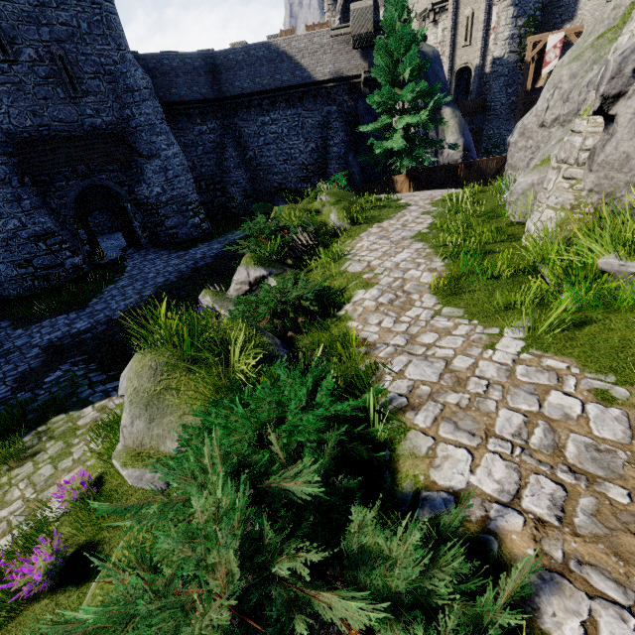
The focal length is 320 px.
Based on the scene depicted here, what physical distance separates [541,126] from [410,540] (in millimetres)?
12783

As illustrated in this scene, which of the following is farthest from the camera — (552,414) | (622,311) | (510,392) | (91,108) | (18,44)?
(91,108)

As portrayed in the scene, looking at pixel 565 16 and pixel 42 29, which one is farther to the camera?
pixel 565 16

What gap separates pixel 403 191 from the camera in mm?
18938

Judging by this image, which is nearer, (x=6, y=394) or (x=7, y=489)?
(x=7, y=489)

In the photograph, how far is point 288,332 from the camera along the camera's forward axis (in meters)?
5.80

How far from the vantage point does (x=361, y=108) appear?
2178 centimetres

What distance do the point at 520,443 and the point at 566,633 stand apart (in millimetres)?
1362

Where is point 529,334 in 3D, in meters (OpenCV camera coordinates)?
(2.76, 0.23, 4.14)

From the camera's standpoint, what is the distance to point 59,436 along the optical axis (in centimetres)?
689

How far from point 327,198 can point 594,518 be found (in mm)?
12574

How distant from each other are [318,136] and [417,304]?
22344 mm

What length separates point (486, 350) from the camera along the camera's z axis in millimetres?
3994

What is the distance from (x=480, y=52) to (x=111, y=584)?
42544 mm

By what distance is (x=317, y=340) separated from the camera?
4926mm

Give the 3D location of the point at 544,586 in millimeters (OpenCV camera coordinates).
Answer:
(1328, 1578, 1860)

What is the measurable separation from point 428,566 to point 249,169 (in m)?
27.9

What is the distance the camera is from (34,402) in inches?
314

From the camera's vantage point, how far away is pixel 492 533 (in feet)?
7.14

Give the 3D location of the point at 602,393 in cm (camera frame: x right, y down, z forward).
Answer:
(283, 75, 315)

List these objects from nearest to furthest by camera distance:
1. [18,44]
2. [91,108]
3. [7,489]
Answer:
[7,489], [18,44], [91,108]

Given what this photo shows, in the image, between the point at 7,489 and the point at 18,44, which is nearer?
the point at 7,489

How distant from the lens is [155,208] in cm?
2009
